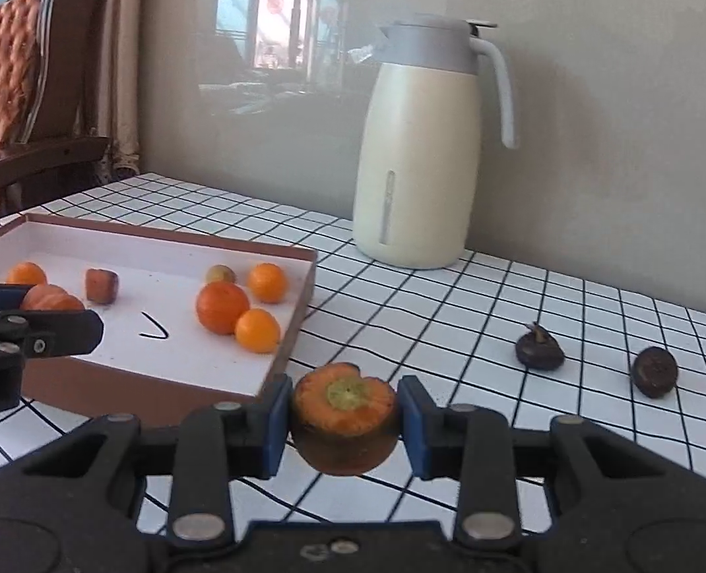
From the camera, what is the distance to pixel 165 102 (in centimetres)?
78.5

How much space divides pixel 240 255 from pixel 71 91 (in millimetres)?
559

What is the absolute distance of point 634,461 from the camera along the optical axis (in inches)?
2.83

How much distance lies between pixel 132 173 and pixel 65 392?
66.6cm

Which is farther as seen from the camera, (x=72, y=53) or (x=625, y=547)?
(x=72, y=53)

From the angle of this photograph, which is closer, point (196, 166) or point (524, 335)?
point (524, 335)

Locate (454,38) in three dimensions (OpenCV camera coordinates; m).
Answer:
(0.103, -0.249, 0.444)

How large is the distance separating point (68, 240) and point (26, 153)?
0.300m

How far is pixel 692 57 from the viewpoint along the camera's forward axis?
1.414 ft

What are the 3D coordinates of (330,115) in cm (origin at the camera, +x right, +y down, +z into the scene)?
(-3.1, -24.1, 66.4)

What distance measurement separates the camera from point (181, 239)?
0.447 metres

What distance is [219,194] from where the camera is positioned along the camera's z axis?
71.6cm

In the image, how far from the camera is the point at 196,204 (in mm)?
671

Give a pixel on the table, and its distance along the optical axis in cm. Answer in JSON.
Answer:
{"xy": [687, 416], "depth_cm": 32.6}

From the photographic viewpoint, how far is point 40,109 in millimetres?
663

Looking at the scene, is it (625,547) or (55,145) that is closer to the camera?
(625,547)

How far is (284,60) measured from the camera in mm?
664

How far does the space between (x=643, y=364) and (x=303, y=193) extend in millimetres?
528
